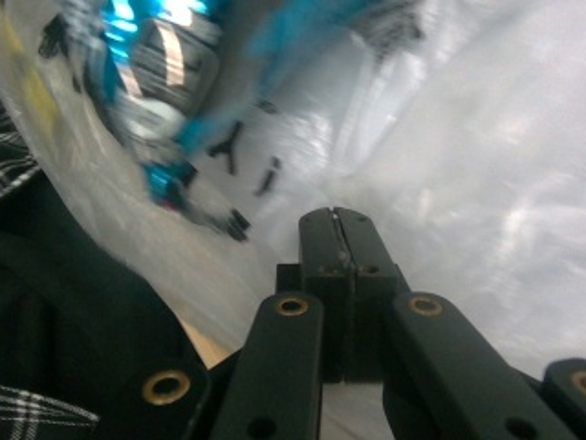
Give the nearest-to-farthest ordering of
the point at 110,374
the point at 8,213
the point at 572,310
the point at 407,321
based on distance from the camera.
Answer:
1. the point at 407,321
2. the point at 572,310
3. the point at 110,374
4. the point at 8,213

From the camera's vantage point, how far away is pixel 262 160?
0.132 m

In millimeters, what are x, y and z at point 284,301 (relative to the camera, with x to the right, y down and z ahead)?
(-1, 15, 74)

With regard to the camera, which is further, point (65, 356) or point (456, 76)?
point (65, 356)

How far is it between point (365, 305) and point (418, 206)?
0.059 metres

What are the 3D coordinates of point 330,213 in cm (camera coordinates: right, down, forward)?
(1.1, -0.2, 11.5)

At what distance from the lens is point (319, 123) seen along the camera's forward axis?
129mm

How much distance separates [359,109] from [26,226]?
0.665 feet

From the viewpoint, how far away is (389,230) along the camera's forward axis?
0.430 feet

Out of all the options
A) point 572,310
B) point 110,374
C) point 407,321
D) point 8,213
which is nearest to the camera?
point 407,321

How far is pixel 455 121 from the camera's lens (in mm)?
124

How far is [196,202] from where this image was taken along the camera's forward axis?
0.434 ft

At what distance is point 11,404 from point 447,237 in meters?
0.202

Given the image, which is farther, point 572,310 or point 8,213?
point 8,213

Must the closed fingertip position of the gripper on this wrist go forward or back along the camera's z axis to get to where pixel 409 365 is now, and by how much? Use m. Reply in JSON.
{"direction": "back", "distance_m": 0.050}

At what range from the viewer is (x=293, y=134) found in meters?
0.130

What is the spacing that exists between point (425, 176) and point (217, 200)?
0.226 feet

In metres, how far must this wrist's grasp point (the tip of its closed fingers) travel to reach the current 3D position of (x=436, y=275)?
0.040

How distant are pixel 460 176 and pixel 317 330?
8.3 centimetres

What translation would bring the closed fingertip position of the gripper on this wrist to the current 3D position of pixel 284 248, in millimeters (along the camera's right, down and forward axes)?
(-13, 3, 18)

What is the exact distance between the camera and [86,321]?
20.4cm

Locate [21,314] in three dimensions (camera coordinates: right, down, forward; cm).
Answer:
(-14.2, 4.9, 20.9)

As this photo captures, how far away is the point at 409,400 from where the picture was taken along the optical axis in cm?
6.6

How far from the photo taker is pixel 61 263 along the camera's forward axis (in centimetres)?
21.6

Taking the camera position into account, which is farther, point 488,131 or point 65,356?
point 65,356

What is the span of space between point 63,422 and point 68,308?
5.4 cm

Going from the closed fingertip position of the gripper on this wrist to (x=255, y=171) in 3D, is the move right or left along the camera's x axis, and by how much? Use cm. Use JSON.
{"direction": "left", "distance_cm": 2.3}
